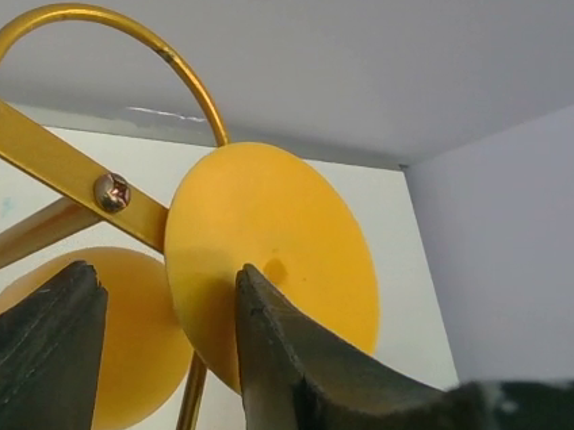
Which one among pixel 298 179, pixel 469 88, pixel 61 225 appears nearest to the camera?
pixel 61 225

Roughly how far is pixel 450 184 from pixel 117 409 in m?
0.847

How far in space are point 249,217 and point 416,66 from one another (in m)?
0.524

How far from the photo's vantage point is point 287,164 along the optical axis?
17.1cm

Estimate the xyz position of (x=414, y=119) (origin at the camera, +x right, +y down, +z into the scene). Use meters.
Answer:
(0.161, -0.124, 0.794)

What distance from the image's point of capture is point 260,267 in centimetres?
15.3

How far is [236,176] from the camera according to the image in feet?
0.514

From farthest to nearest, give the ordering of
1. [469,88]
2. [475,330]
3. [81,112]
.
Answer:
[475,330] → [469,88] → [81,112]

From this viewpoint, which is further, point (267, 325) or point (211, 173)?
point (211, 173)

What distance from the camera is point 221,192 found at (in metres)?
0.151

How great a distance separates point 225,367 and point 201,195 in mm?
42

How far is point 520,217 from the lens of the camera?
0.906 m

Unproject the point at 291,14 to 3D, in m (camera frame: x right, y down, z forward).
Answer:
(0.003, -0.164, 0.484)

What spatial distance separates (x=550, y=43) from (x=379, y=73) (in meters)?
0.175

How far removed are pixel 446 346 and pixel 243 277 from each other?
836 millimetres

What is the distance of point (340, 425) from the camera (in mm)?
45

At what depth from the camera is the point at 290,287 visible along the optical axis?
0.162m

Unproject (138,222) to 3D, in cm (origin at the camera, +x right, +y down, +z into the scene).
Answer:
(-3.6, 0.2, 13.9)

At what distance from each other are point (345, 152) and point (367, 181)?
54 millimetres

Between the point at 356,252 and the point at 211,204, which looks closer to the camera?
the point at 211,204

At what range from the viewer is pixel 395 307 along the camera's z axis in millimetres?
839

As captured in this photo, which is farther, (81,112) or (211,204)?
(81,112)

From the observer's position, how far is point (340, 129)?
776 mm
